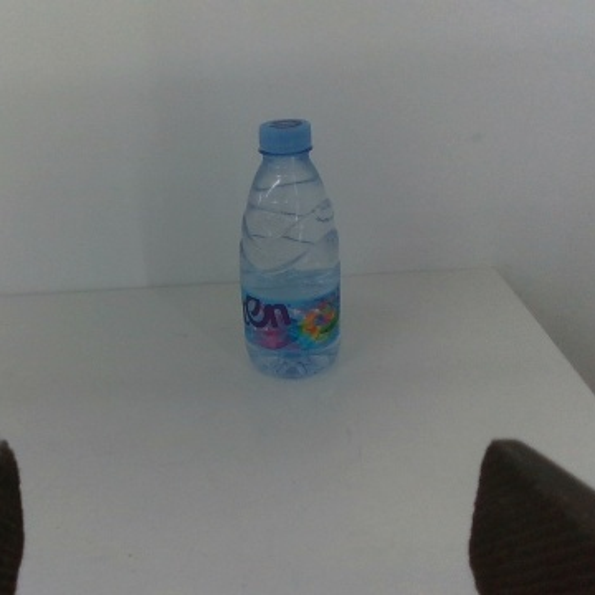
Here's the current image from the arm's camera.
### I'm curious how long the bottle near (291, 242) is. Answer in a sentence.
I'd say 0.167 m.

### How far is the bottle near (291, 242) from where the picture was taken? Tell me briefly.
0.463 m or so.

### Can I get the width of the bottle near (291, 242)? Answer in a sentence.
It's about 0.062 m across.

